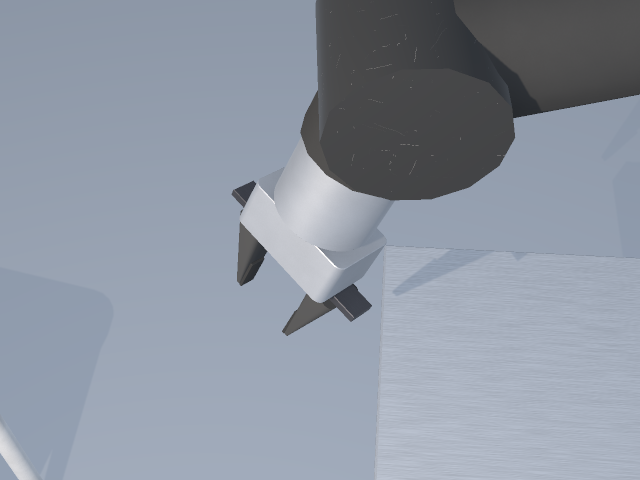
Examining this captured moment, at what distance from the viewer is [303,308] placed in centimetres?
68.0

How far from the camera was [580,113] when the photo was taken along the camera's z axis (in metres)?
1.986

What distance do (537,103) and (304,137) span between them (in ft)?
0.474

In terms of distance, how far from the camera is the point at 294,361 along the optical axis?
1.647 metres

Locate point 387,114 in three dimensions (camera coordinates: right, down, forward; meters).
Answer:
(0.036, -0.067, 0.507)

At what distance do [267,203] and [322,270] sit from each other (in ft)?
0.195

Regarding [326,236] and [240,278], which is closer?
[326,236]

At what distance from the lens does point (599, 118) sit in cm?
197.7

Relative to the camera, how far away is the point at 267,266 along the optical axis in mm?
1768

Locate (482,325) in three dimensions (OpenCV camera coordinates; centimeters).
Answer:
(14.7, 7.7, 85.8)

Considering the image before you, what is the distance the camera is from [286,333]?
0.713 metres

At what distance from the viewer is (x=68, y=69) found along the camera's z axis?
82.42 inches

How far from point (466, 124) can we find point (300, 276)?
18.4cm

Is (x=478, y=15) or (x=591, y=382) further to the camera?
(x=591, y=382)

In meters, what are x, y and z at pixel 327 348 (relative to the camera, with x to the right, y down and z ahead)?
(0.013, 0.190, 1.661)

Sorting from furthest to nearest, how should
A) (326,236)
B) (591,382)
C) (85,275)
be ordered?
(85,275) > (591,382) > (326,236)

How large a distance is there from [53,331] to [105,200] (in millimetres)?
304

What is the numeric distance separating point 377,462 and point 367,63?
398mm

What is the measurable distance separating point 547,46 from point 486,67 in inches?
1.39

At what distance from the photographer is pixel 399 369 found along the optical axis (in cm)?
83.3

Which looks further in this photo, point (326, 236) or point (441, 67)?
point (326, 236)

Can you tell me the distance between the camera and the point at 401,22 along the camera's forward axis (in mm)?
502

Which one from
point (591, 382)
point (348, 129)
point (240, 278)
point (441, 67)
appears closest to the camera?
point (441, 67)
